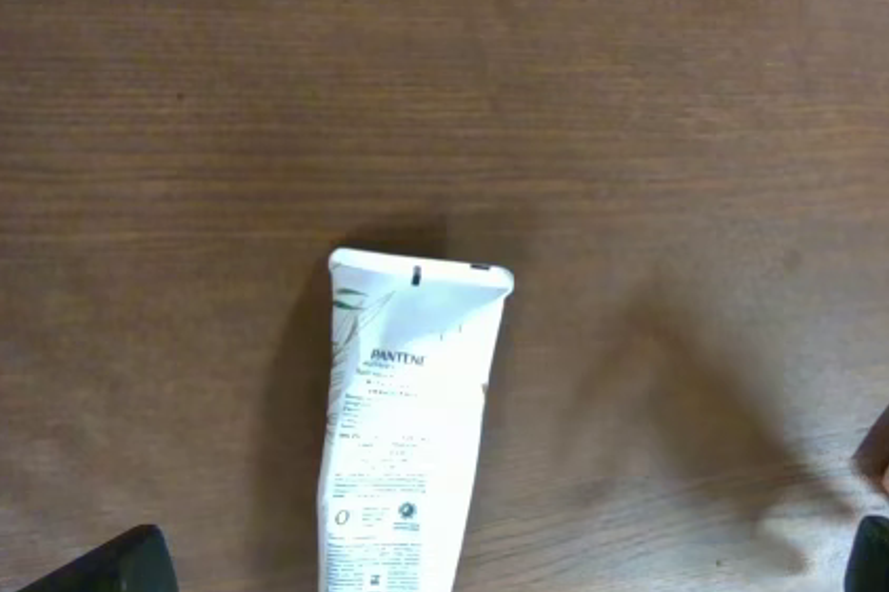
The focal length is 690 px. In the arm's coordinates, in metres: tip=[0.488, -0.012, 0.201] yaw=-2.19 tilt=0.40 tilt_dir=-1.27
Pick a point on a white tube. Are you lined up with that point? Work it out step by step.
White tube: pixel (418, 306)
Where the gripper would land: (397, 342)
Offset right in the picture ≈ 0.009 m
Offset up in the picture ≈ 0.014 m
Picture right, in the arm's axes = (cos(yaw), sin(yaw)) = (cos(-2.19), sin(-2.19)) = (-0.580, -0.814)
Picture up, in the arm's axes = (-sin(yaw), cos(yaw)) = (0.814, -0.580)
Move = offset right × picture right + offset up × picture up = 0.009 × (-0.580, -0.814) + 0.014 × (0.814, -0.580) = (0.006, -0.015) m
New position = tip + move = (0.488, -0.012) + (0.006, -0.015) = (0.494, -0.027) m
Length of the move = √(0.006² + (-0.015)²) = 0.016 m
Lined up (within 0.02 m)? 0.016 < 0.02, so yes
